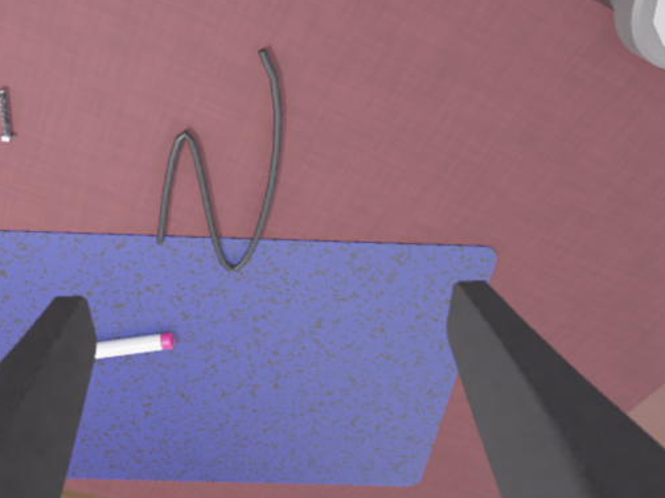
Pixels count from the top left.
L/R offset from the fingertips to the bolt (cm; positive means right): -17
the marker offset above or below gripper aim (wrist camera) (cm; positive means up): -28
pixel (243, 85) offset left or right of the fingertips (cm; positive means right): -1
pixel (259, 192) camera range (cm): 41
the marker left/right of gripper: left
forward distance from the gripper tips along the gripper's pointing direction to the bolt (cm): 27
